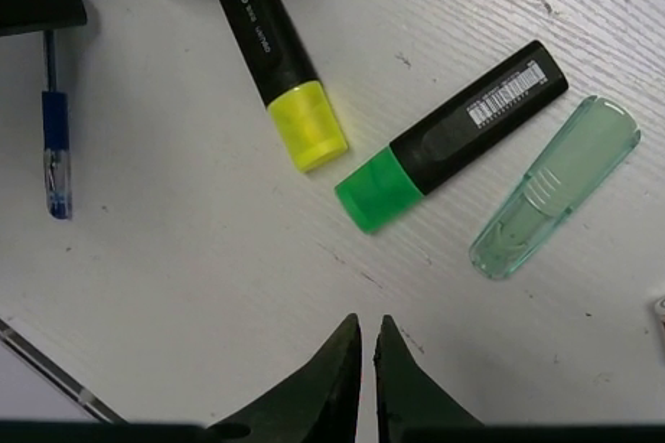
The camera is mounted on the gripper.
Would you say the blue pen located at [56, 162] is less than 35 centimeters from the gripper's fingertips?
Yep
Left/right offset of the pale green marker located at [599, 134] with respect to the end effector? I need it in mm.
85 millimeters right
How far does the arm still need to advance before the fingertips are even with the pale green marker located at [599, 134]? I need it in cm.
About 9.5 centimeters
